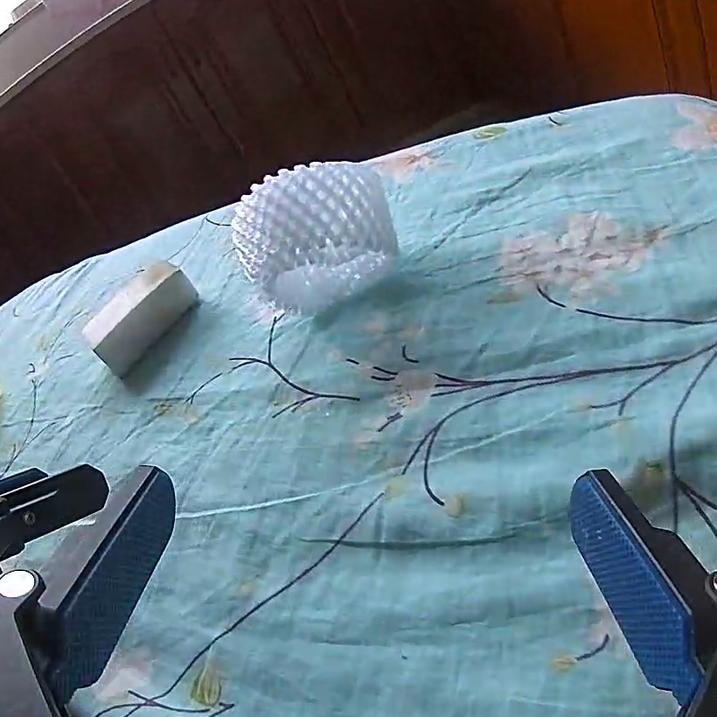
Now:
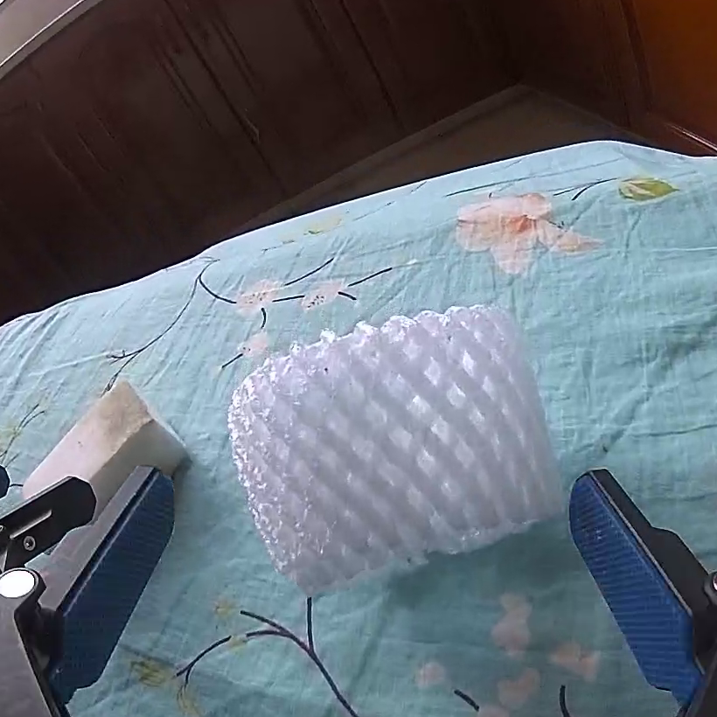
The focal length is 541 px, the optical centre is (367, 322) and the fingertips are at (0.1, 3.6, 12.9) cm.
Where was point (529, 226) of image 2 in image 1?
[415, 160]
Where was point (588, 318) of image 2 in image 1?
[438, 195]
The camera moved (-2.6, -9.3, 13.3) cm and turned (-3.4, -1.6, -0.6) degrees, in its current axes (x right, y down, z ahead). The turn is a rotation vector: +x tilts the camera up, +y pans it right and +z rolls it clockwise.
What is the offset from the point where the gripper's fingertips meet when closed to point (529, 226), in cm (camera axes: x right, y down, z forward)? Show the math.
In image 1: (415, 160)
Lens distortion: small
Without the rotation = (415, 160) rotated by (3.4, 1.6, 0.6) degrees = (433, 124)
Shift in y = 124 - 226 = -102 px
Pixels from centre = 124 - 322 = -198 px
Depth = (focal length * move down - pixels from centre * move ahead) / shift = (541 * (-9.3) - (-198) * 13.3) / (-102) = (-5031.3 - (-2633.4)) / (-102) = -2397.9 / (-102) = 23.5 cm
Right of the camera ~ 7.3 cm
Down from the camera ~ -4.3 cm
Offset = (right, down, depth) - fingertips = (7.3, -4.3, 23.5) - (0.1, 3.6, 12.9) = (7.2, -7.9, 10.6) cm
Would the fingertips close on that exact spot? no
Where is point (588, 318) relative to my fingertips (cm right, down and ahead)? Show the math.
In image 1: (438, 195)
Lens distortion: small
Without the rotation = (438, 195) rotated by (3.4, 1.6, 0.6) degrees = (456, 161)
Shift in y = 161 - 318 = -157 px
Pixels from centre = 161 - 322 = -161 px
Depth = (focal length * move down - pixels from centre * move ahead) / shift = (541 * (-9.3) - (-161) * 13.3) / (-157) = (-5031.3 - (-2141.3)) / (-157) = -2890 / (-157) = 18.4 cm
Right of the camera ~ 8.0 cm
Down from the camera ~ -0.1 cm
Offset = (right, down, depth) - fingertips = (8.0, -0.1, 18.4) - (0.1, 3.6, 12.9) = (7.9, -3.7, 5.5) cm
Would the fingertips close on that exact spot? no
